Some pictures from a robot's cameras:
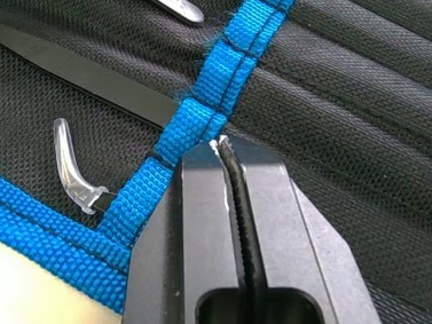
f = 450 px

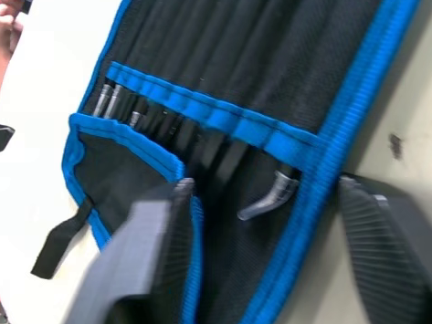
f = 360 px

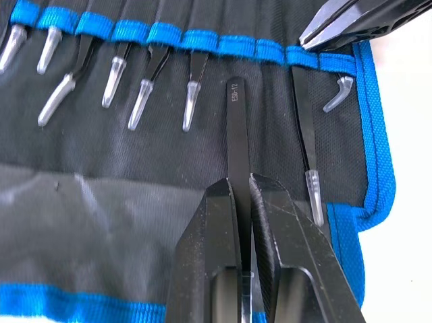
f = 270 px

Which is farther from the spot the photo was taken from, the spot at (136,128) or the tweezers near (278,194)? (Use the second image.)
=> The spot at (136,128) is more distant.
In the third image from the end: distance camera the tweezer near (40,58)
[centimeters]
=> 11.2 cm or so.
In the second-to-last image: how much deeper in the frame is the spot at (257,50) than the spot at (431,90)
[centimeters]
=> The spot at (257,50) sits 3.9 cm further back.
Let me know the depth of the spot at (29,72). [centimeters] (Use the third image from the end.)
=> About 11.3 cm.
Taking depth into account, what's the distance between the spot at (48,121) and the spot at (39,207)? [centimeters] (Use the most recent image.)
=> About 3.9 cm.
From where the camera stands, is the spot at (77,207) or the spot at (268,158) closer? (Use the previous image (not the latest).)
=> Closer: the spot at (268,158)
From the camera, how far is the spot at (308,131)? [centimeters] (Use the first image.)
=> Roughly 11.2 cm from the viewpoint.
